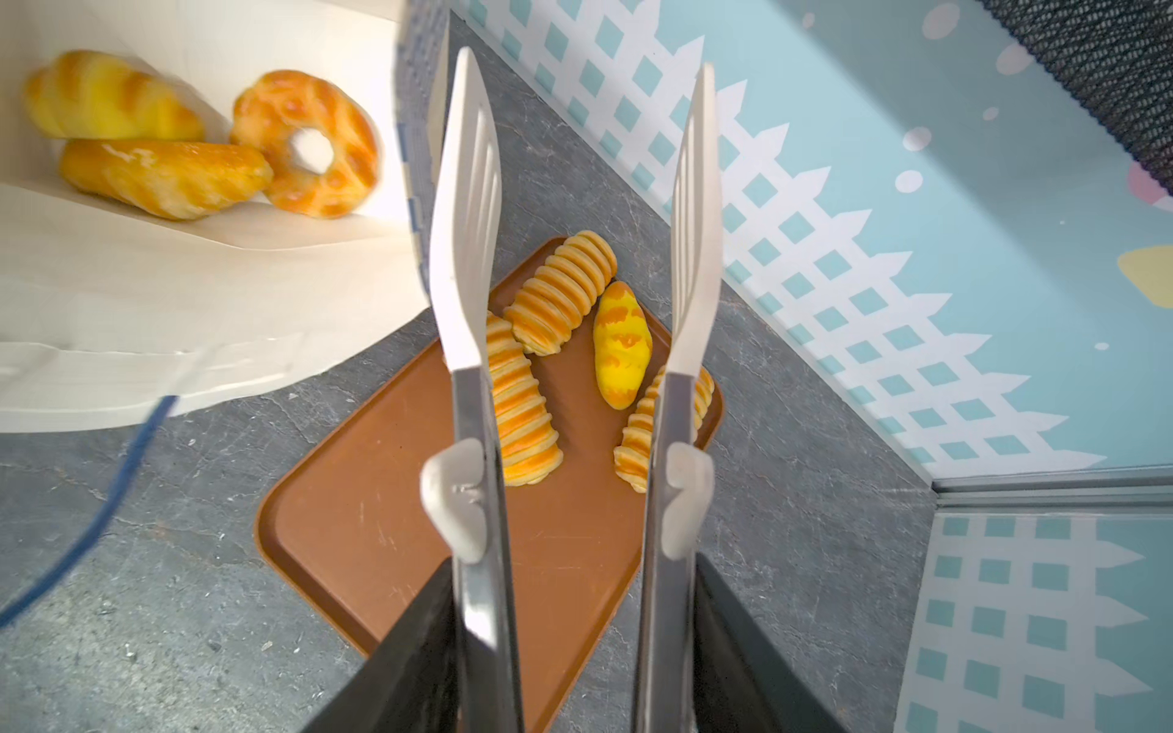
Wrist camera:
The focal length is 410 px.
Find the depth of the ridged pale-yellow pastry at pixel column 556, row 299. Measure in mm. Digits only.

396

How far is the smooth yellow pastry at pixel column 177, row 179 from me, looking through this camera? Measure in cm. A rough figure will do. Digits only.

28

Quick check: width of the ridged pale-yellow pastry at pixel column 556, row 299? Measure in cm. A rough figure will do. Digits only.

6

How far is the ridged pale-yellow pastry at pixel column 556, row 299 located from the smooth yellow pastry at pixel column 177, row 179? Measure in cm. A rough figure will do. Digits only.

29

